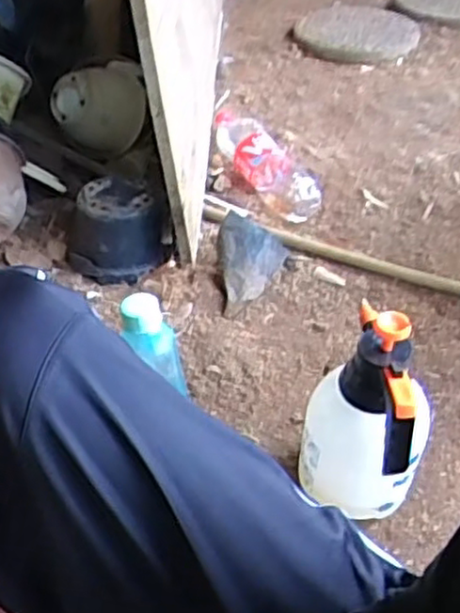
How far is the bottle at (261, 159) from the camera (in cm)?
139.1
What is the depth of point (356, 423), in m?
0.726
